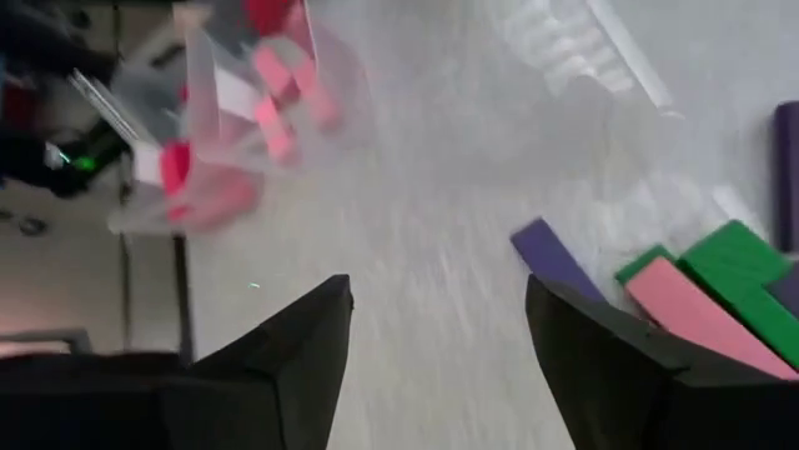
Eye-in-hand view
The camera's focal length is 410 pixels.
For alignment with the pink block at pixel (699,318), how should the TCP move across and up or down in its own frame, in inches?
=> 5.2 in to the right and 2.1 in down
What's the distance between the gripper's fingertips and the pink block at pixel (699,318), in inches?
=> 6.3 in
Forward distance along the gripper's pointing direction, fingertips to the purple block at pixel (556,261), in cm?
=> 12.7 cm
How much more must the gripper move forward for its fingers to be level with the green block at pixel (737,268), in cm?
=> 7.4 cm
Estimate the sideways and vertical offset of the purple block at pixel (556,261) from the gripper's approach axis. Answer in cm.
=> 8.4 cm to the right and 5.1 cm down
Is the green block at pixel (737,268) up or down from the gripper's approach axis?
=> down
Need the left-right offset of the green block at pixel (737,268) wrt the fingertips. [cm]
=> 14.8 cm to the right
